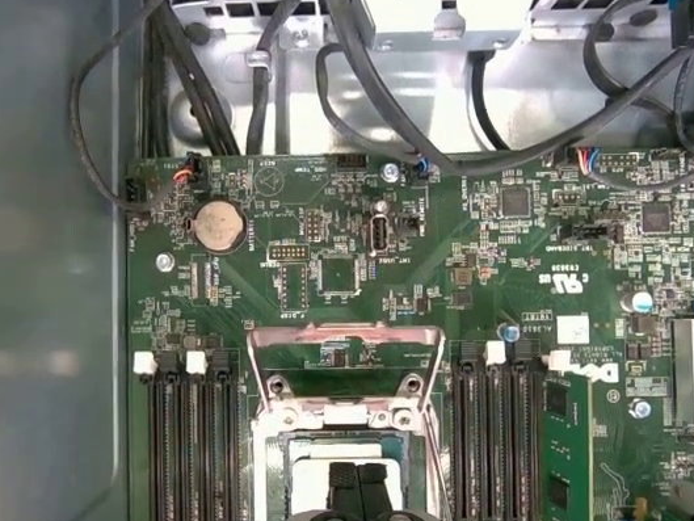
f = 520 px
Any idea how far the surface at (461, 124) is from the green board @ (436, 243)? A rough figure will do.
=> 57 millimeters.
Calculate the distance from the surface at (366, 240) to the surface at (234, 13). A rough figure will do.
=> 114 millimeters.
Which has the larger depth value, the green board @ (436, 243) or the surface at (332, 17)?
=> The green board @ (436, 243).
dist the surface at (332, 17) to the surface at (436, 453)? A rough figure will do.
=> 162 millimeters.
What distance is the surface at (461, 124) from the camera at? A rough figure will do.
=> 234 millimeters.
What's the camera depth reading for the surface at (190, 173)? A rough figure will do.
=> 200 millimeters.
I want to know how far the surface at (234, 13) is from the camera. A rough figure will do.
=> 226 millimeters.
What distance is the surface at (689, 324) from the camera at? A rough figure will do.
=> 208 millimeters.
